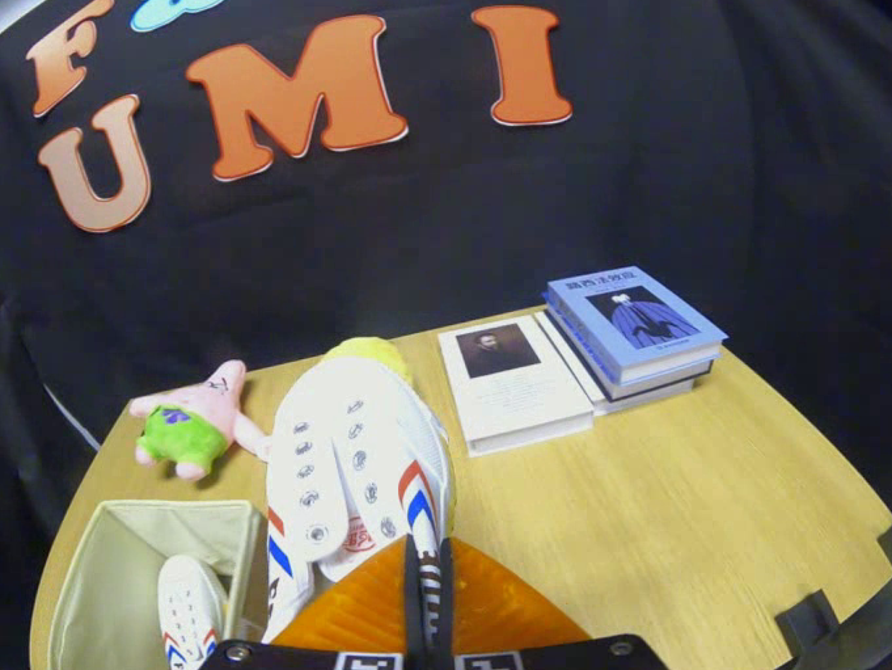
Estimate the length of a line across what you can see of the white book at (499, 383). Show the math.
Real size ≈ 15.9 cm
Endpoints: (454, 395), (567, 367)
Size in pixels = √((567 - 454)² + (395 - 367)²) = 116 px
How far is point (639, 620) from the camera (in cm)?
26.7
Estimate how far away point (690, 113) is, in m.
0.625
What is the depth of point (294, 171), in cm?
68.1
